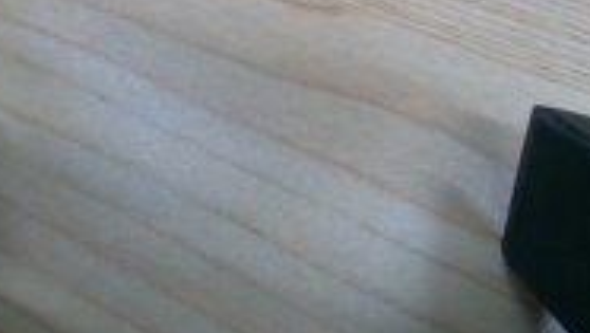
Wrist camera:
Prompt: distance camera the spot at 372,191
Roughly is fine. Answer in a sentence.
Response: Relative to the camera, the spot at 372,191 sits at a depth of 11 centimetres.

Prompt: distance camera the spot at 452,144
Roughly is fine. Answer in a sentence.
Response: Relative to the camera, the spot at 452,144 sits at a depth of 12 centimetres.

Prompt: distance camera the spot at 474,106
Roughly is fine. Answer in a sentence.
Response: Relative to the camera, the spot at 474,106 sits at a depth of 12 centimetres.

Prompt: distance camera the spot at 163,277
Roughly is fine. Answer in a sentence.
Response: Relative to the camera, the spot at 163,277 sits at a depth of 10 centimetres.

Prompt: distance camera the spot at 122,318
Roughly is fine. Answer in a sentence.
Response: Relative to the camera, the spot at 122,318 sits at a depth of 10 centimetres.

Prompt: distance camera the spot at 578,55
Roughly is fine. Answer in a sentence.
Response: Relative to the camera, the spot at 578,55 sits at a depth of 13 centimetres.

